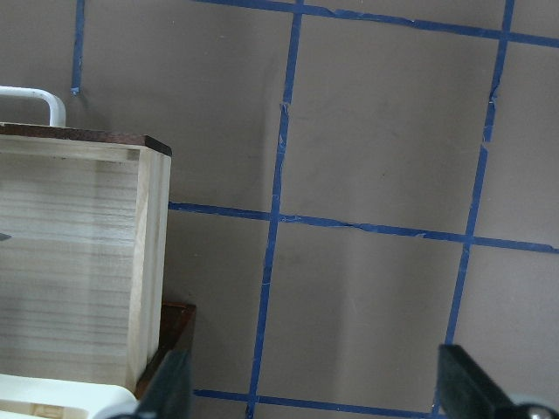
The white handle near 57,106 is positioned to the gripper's left.
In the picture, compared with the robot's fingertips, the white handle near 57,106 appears higher.
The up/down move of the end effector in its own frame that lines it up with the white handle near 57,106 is 123 millimetres up.
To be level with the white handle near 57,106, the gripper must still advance 195 millimetres.
